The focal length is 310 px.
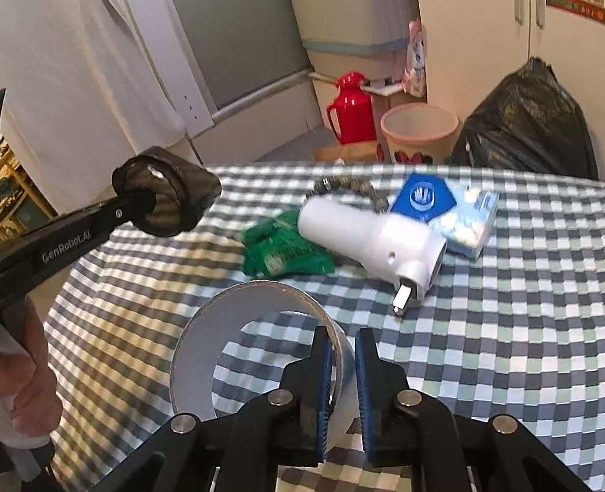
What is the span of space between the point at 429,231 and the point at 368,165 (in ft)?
0.443

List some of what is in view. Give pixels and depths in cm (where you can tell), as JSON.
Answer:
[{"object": "blue tissue pack", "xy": [444, 209], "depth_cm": 20.5}, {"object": "white round container", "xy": [190, 346], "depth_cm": 14.3}, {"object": "green packet", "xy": [282, 254], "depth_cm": 22.1}, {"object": "bead bracelet", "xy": [358, 188]}, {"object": "checked tablecloth", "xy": [521, 346], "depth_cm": 14.3}]

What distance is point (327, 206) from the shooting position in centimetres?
21.4

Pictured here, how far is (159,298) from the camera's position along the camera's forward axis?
25.9 cm

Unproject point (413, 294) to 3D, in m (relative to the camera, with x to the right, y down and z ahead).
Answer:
(0.067, 0.029, 0.180)

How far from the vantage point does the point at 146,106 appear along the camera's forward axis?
94.8cm

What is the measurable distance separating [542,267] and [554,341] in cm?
5.7

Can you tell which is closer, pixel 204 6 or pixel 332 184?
pixel 332 184

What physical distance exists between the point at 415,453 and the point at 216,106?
4.352ft

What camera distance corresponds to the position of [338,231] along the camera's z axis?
20.4cm

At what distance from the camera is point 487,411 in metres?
0.129

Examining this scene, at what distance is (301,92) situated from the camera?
1286mm

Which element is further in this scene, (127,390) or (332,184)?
(332,184)

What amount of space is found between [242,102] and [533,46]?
3.502 ft

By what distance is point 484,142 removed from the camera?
1.979 feet

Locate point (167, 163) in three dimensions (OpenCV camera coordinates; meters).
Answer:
(-0.086, -0.051, 0.180)

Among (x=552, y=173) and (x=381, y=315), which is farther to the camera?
(x=552, y=173)

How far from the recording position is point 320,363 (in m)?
0.095
